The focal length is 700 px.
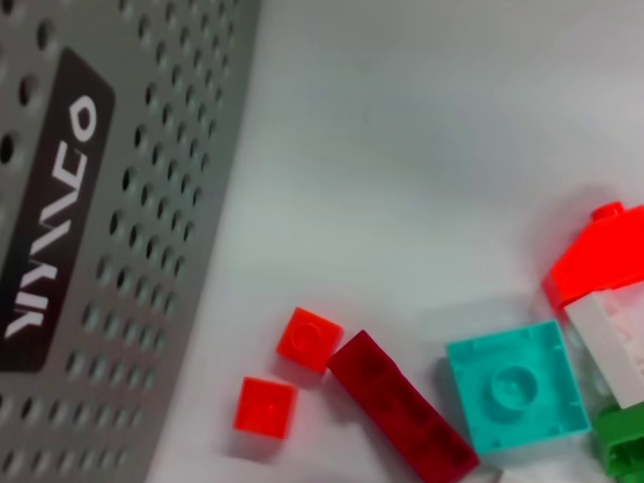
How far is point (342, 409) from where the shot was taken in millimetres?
212

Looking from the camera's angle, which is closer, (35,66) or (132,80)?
(35,66)

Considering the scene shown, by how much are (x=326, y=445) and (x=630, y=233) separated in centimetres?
10.6

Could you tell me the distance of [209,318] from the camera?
0.732ft

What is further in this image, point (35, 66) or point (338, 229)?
point (338, 229)

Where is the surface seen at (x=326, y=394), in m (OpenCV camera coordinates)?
(0.001, 0.047, 0.214)

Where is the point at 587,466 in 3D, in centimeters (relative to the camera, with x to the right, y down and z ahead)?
(7.4, 6.3, 20.0)

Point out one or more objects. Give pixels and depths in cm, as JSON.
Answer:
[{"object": "teal block", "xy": [513, 386], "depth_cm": 20.0}]

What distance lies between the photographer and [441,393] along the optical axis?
210 mm

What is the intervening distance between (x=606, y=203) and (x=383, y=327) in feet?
0.253

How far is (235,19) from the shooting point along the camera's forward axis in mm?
208

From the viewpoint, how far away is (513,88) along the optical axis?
0.759 ft

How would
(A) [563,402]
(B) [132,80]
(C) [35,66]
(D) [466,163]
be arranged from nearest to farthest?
(C) [35,66]
(B) [132,80]
(A) [563,402]
(D) [466,163]

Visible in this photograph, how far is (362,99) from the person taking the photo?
0.236 meters

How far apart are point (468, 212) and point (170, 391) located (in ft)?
0.349

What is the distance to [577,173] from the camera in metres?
0.222

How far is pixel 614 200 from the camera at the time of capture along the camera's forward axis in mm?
219

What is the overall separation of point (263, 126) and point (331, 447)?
4.21 inches
